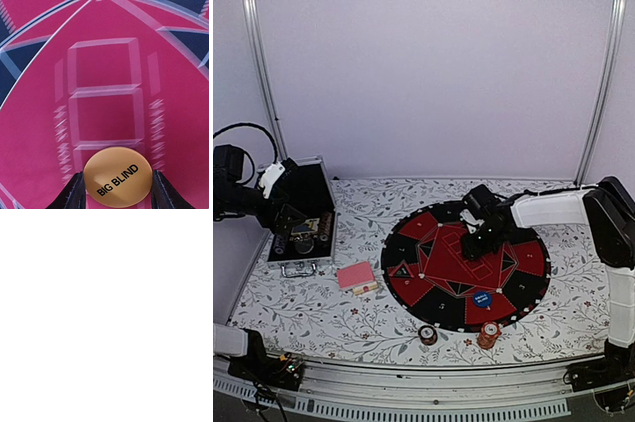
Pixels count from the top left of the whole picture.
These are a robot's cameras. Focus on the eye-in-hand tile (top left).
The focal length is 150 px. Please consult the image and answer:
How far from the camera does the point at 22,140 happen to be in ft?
0.352

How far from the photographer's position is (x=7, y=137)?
109mm

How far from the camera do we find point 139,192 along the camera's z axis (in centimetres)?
8.6

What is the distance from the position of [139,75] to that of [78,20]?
65 mm

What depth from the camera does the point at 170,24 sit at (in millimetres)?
97

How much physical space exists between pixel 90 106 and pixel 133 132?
0.114 feet

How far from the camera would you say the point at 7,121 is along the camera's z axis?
0.358ft

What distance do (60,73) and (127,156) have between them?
0.074 meters

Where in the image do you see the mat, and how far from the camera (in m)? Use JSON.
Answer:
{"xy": [107, 65], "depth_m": 0.101}

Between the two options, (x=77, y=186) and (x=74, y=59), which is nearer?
(x=77, y=186)

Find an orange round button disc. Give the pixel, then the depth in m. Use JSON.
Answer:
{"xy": [118, 176], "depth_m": 0.089}

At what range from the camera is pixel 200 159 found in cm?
9.3

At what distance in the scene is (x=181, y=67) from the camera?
96mm

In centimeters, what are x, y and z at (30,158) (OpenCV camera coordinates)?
(-6.1, 4.4, 10.6)

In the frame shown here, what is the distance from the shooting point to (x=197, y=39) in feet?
0.310

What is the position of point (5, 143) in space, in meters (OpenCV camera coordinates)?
(-0.089, 0.034, 0.109)

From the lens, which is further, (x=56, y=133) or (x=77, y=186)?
(x=56, y=133)

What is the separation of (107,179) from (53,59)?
0.307 ft

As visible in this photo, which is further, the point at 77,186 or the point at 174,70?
the point at 174,70
